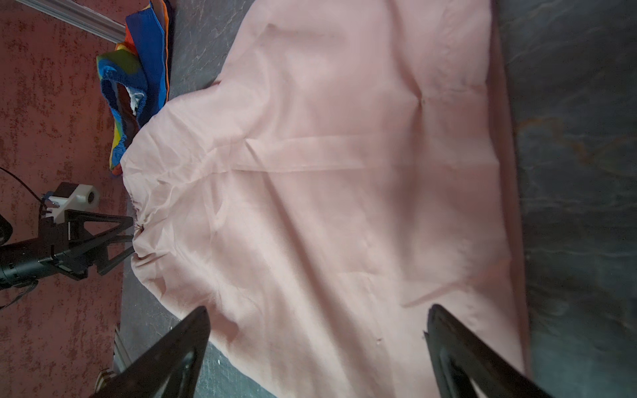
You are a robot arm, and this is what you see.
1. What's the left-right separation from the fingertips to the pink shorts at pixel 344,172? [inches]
0.9 right
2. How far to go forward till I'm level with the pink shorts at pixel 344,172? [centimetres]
8.8
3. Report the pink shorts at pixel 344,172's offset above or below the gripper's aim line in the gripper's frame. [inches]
1.1 up
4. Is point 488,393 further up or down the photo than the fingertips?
down
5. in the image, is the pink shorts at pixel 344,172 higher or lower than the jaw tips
higher
